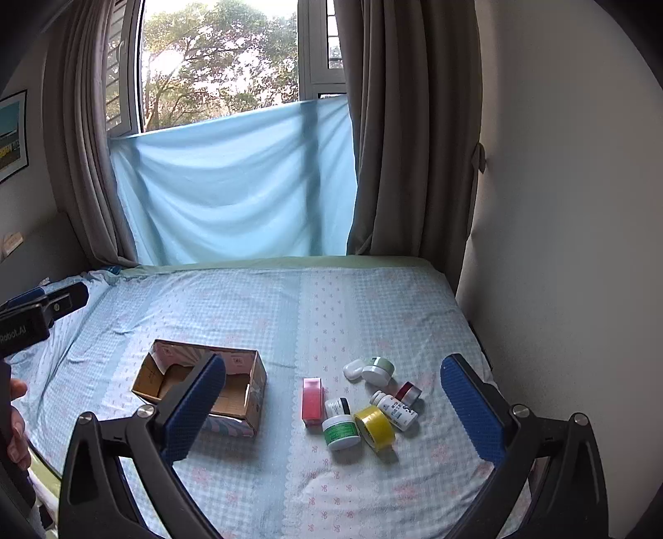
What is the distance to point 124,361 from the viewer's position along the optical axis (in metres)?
0.57

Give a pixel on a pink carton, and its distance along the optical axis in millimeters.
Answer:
(312, 400), 486 millimeters

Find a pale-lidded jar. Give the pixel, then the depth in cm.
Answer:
[378, 370], 51.2 cm

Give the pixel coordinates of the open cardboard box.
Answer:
(245,398)

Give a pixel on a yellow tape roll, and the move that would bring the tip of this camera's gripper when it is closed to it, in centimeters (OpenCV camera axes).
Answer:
(374, 427), offset (7.4, 22.2, 26.6)

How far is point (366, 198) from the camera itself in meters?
0.86

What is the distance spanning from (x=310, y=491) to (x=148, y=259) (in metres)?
1.45

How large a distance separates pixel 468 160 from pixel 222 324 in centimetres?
96.8

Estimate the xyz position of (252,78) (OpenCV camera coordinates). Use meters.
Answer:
(-0.340, -0.867, 0.784)

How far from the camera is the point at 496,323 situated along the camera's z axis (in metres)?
0.71

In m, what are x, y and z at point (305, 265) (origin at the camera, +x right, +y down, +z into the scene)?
(-0.097, -0.058, 0.920)

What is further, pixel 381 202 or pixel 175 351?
pixel 381 202

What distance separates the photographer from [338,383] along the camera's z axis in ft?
1.82

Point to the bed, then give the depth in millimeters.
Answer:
(373, 299), 772 millimeters

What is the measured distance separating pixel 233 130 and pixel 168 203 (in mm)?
490

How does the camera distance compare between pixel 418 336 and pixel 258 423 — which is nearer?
pixel 258 423

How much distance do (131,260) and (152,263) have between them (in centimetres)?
15.1

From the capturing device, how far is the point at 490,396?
74 mm

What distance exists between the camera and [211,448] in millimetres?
413

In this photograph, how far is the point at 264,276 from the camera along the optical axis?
876 mm

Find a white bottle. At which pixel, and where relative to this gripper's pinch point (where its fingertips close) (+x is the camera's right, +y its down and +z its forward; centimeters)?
(395,411), offset (12.5, 22.1, 32.2)

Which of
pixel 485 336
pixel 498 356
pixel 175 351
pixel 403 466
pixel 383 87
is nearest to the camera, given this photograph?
pixel 403 466

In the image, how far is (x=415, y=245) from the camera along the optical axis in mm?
970
